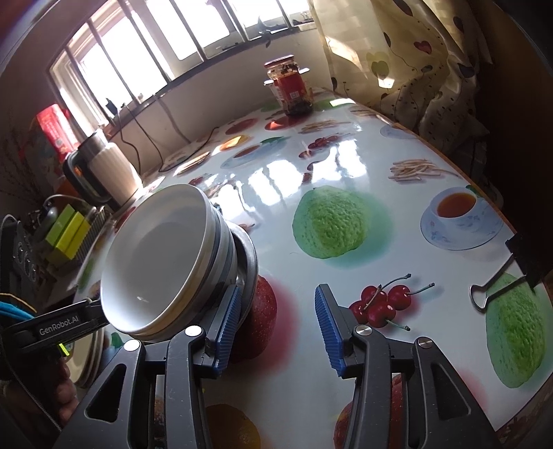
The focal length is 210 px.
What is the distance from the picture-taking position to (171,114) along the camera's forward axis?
1.851 feet

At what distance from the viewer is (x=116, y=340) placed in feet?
0.644

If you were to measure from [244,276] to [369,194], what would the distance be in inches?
5.64

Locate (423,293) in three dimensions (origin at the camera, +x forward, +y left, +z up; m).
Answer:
(0.118, -0.103, -0.041)

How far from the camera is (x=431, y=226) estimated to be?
0.144 meters

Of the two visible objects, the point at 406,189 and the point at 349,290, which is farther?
the point at 406,189

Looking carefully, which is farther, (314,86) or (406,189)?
(314,86)

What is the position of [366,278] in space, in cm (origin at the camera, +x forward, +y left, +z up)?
(14.4, -6.7, -3.2)

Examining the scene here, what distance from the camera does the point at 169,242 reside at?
0.509ft

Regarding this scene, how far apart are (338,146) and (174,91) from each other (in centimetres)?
58.8

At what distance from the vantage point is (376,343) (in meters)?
0.066

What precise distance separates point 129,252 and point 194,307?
0.103m

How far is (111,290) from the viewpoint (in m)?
0.129

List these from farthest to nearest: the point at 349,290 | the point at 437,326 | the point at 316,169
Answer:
the point at 316,169, the point at 349,290, the point at 437,326

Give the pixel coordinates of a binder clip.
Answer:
(498, 290)

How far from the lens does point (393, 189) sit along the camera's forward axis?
0.184m

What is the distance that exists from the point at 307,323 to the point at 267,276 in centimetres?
5.7

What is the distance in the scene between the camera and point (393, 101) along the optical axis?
1.260 ft
